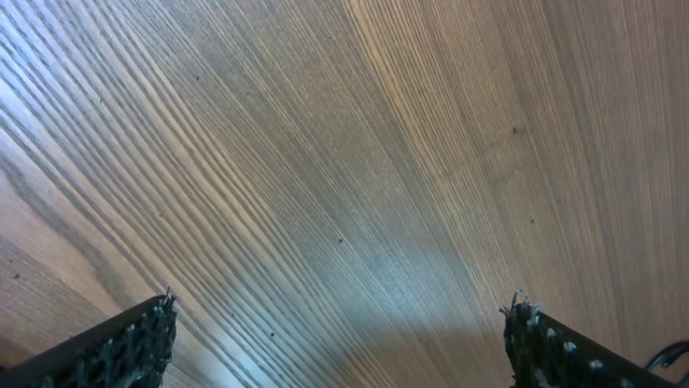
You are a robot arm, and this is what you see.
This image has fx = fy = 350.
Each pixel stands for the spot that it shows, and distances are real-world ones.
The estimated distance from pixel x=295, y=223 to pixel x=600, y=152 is 11.9 inches.
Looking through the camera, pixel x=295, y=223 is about 11.1 inches away.
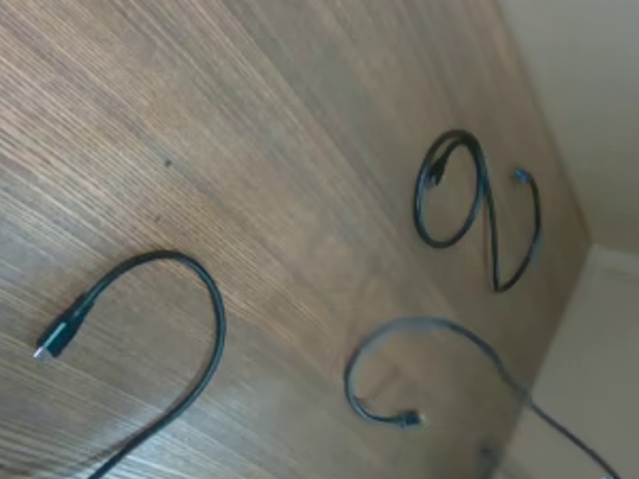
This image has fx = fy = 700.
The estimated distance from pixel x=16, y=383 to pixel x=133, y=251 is 4.0 inches.
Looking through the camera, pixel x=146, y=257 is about 16.6 inches away.
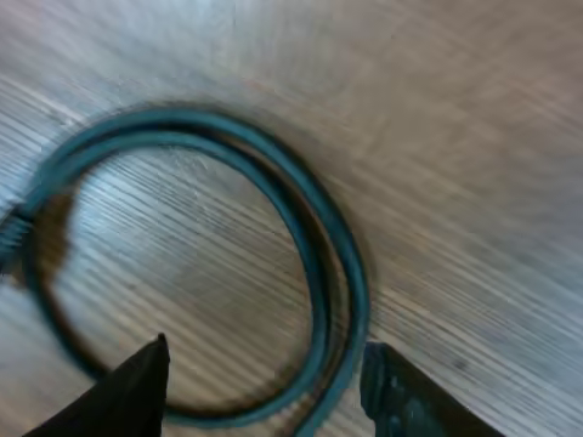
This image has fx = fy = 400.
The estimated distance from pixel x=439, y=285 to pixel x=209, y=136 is 3.0 inches.
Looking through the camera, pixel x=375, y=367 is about 3.6 inches away.
